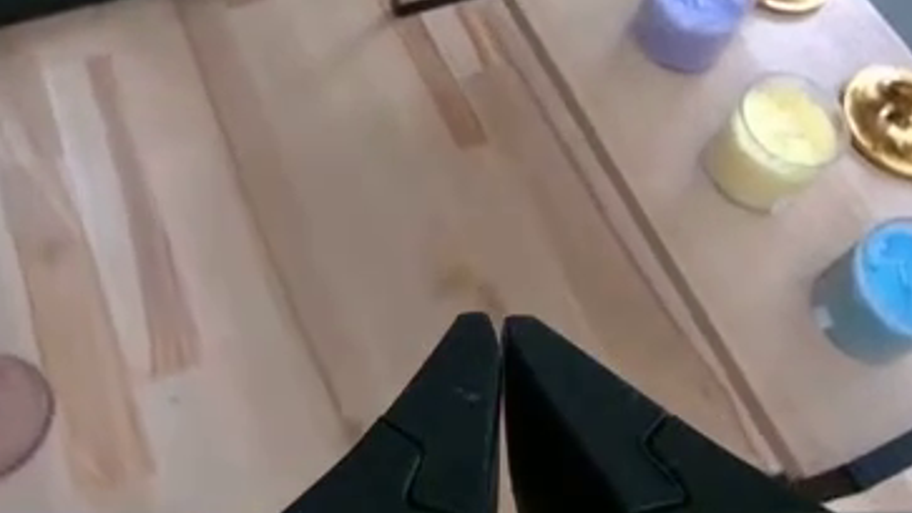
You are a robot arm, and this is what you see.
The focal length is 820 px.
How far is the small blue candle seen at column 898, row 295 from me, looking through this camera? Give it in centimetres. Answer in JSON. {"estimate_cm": 33.4}
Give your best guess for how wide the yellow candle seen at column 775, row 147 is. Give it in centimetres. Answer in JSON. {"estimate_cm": 4.5}
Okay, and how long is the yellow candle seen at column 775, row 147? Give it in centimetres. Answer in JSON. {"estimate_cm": 6.3}
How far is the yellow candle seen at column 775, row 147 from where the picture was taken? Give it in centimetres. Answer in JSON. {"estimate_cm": 35.7}
